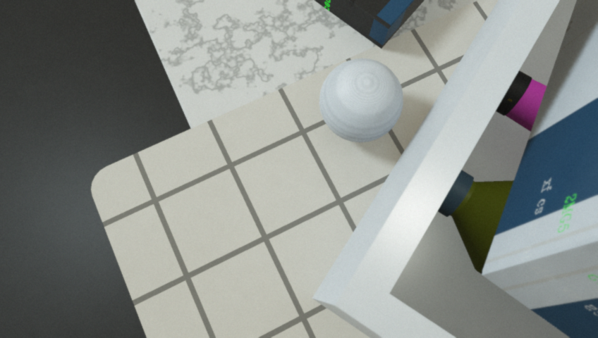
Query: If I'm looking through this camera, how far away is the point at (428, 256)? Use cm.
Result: 30.3
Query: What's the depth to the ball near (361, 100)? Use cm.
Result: 27.7
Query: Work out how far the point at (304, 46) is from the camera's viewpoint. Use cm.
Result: 34.9
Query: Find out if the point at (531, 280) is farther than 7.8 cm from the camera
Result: yes
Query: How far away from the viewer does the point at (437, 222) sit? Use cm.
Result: 30.9
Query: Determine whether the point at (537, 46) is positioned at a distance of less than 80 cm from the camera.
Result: yes
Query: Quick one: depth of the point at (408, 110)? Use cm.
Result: 33.4
